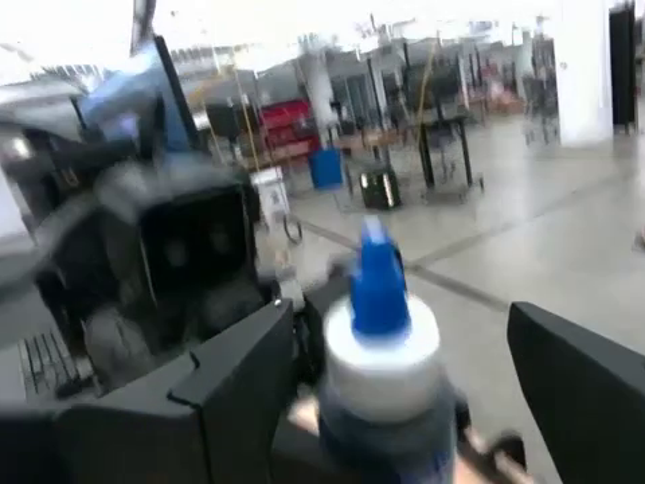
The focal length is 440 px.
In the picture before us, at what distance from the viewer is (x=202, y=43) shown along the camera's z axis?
5397mm

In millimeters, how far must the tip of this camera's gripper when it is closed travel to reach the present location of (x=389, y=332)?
5

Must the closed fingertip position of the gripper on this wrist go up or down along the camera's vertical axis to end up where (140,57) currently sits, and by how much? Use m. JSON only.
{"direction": "up", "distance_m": 0.357}

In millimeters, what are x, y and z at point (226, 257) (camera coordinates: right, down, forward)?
(-39, 6, 186)

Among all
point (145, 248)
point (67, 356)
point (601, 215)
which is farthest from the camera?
point (601, 215)

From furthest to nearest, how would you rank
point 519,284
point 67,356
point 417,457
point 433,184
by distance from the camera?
point 433,184
point 519,284
point 67,356
point 417,457

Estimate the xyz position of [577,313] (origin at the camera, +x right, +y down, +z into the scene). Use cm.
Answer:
(145.7, 41.2, 238.3)

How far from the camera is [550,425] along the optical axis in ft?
0.275

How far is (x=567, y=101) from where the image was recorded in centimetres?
546.7

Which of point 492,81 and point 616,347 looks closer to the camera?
point 616,347

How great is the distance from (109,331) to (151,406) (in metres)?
0.185

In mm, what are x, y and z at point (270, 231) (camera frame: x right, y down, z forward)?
(-636, -125, 5613)

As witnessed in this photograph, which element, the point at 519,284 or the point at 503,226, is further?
the point at 503,226

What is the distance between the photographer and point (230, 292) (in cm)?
18.7

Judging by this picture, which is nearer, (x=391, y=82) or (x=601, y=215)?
(x=601, y=215)

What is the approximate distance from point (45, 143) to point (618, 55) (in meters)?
6.893

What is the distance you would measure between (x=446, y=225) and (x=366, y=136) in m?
2.125

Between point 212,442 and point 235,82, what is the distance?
6.099m

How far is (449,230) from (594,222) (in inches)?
49.15

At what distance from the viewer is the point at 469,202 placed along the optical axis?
4820 millimetres

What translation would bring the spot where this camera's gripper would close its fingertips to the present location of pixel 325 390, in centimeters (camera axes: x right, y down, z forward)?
(-1.9, 2.1, 1.1)

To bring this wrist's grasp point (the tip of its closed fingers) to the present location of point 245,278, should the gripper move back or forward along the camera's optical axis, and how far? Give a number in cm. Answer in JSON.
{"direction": "forward", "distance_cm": 8.7}

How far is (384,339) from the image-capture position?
0.349 feet

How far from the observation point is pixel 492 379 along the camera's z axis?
2.075 meters

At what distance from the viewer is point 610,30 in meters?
5.245

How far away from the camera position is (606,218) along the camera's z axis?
3.486 m

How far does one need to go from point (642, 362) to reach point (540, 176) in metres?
5.684
